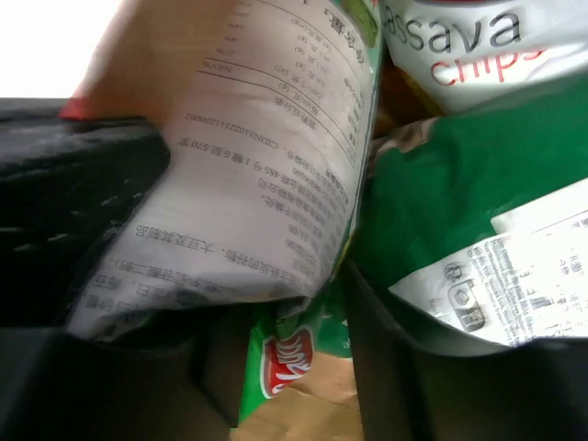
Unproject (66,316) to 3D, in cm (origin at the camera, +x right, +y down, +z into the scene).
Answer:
(-4.2, 1.6, 6.4)

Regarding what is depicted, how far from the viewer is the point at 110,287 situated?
0.069 metres

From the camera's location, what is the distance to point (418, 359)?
0.190ft

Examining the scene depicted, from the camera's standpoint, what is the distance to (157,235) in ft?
0.239

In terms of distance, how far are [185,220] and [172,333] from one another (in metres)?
0.024

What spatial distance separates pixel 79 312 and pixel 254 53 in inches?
3.09

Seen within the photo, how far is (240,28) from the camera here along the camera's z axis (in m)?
0.101

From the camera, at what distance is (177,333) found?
7.5 cm

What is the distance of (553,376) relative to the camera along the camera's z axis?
0.107 feet

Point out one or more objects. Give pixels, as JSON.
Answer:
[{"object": "red logo", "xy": [288, 359]}, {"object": "cassava chips packet", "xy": [459, 37]}, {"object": "green-white packet", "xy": [441, 184]}]

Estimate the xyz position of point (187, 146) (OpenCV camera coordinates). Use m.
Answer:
(-0.026, -0.018, 0.082)

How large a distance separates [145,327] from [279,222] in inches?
1.56

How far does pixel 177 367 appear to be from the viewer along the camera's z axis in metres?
0.062

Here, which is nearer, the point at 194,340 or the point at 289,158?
the point at 194,340

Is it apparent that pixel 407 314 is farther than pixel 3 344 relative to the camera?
Yes

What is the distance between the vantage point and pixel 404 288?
132 millimetres

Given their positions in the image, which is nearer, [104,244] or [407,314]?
[104,244]

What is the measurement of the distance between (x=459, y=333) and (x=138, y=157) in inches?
2.89
